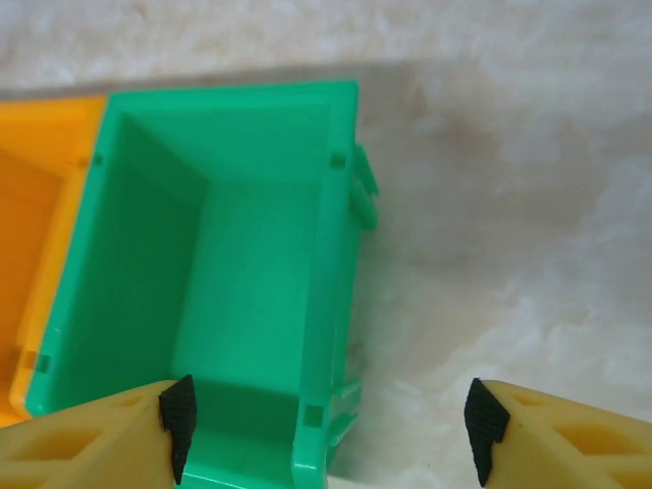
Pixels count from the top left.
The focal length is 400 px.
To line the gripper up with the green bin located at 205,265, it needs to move seven centimetres to the left.
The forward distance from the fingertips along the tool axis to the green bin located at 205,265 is fourteen centimetres.
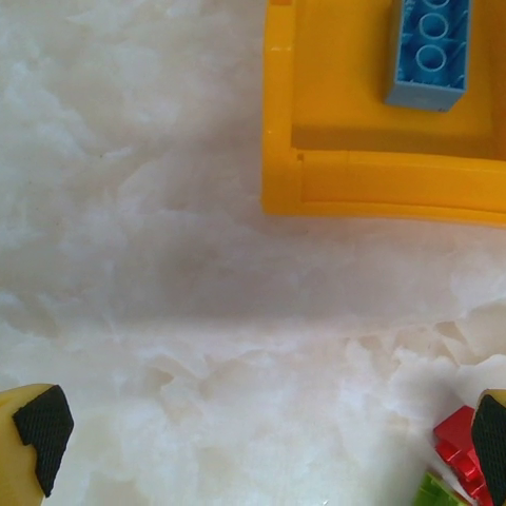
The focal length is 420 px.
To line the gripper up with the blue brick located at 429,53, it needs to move seven centimetres to the right.
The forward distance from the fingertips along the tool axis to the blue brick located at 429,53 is fourteen centimetres.
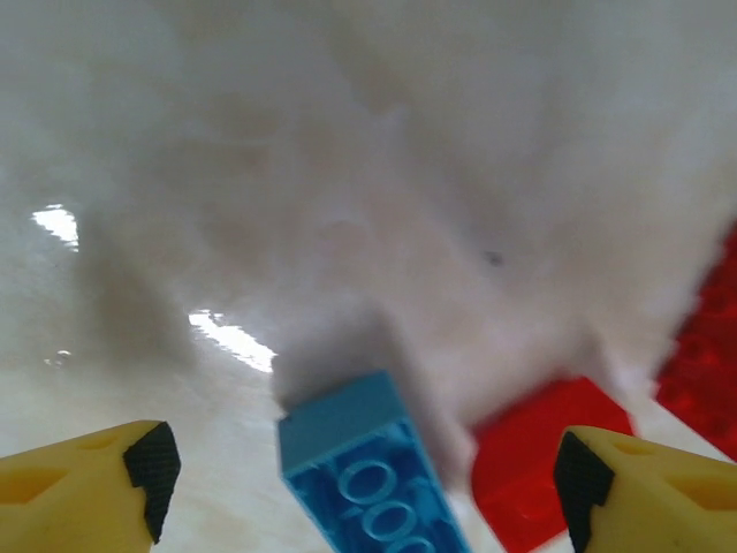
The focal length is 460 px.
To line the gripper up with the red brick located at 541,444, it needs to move five centimetres to the right.
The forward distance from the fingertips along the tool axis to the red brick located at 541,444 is two centimetres.
